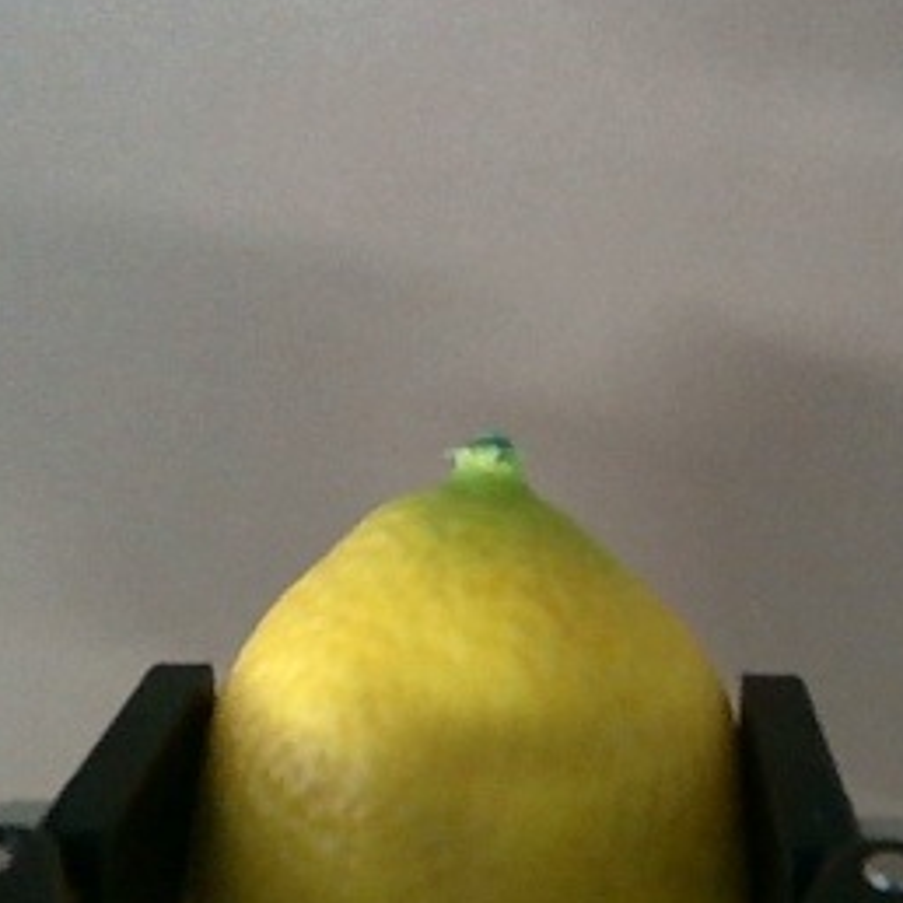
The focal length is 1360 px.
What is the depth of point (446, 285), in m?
0.24
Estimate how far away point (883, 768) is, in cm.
25.9
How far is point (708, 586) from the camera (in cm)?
25.3
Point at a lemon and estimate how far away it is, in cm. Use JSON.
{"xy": [467, 855], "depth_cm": 12.2}
